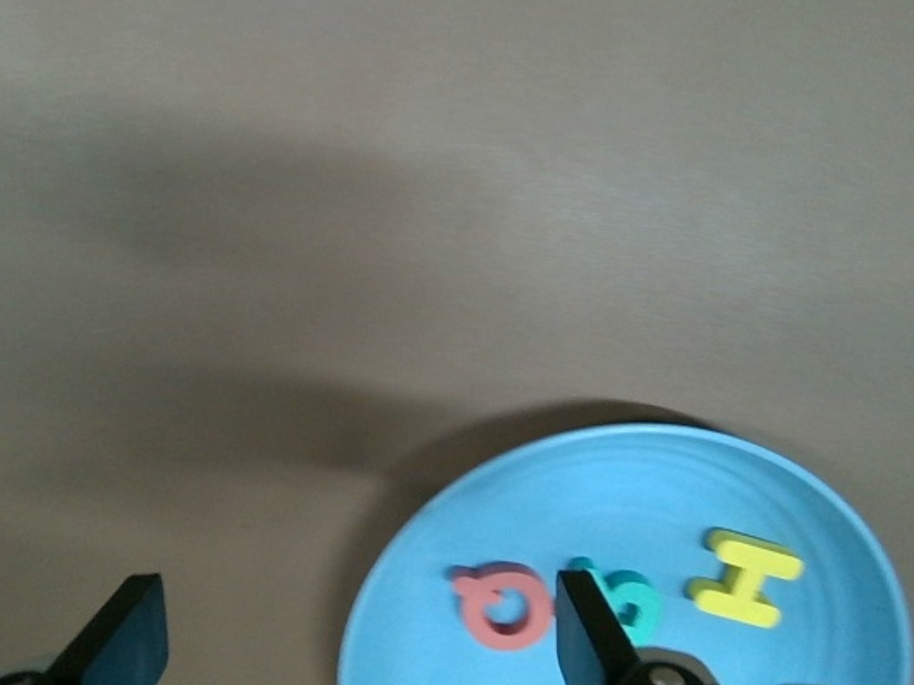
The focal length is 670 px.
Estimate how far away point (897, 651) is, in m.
0.225
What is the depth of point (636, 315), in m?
0.229
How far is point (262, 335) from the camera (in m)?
0.231
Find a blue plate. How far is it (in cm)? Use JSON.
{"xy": [626, 498], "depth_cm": 23.6}
